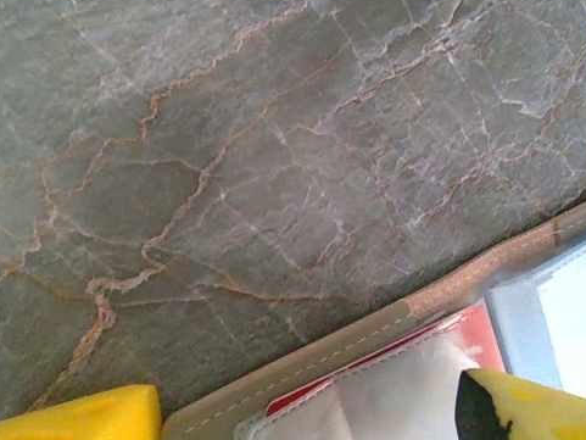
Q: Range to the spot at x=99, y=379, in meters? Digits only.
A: 0.093
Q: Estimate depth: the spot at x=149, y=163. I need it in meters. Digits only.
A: 0.090
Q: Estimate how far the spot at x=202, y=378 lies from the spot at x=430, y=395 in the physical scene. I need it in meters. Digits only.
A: 0.051
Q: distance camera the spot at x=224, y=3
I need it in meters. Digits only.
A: 0.090
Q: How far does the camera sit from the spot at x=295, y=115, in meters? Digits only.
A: 0.097
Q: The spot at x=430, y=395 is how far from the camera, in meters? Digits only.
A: 0.108
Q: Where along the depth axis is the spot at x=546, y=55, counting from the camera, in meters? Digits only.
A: 0.111
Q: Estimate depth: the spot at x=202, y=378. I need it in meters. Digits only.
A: 0.099
